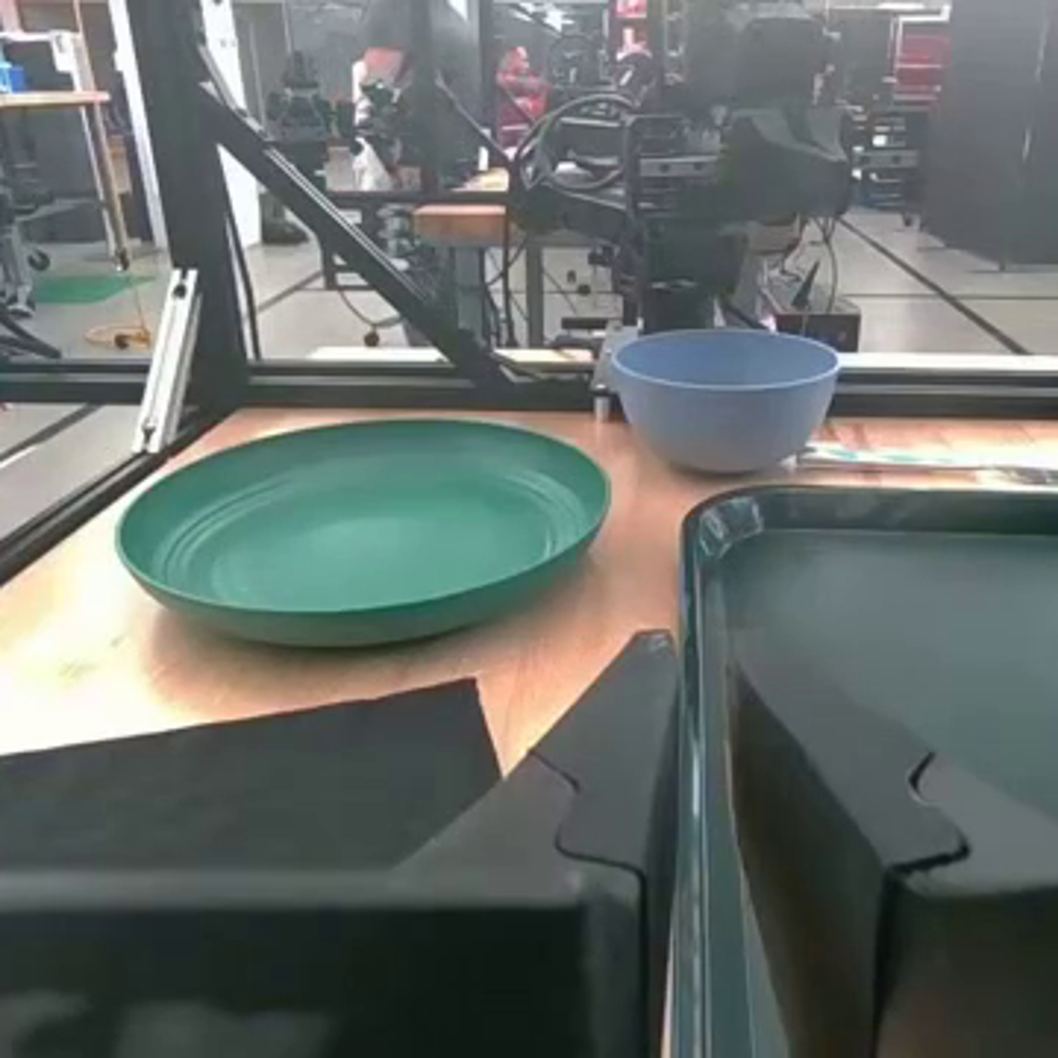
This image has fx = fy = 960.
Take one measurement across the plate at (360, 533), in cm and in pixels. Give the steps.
Real size ≈ 23.5 cm
Edges: (122, 556), (605, 512)
Size in the image = sqrt((605 - 122)^2 + (556 - 512)^2) = 485 px
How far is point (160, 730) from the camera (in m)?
0.374
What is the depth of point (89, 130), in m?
4.465
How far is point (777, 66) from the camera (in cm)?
57.1
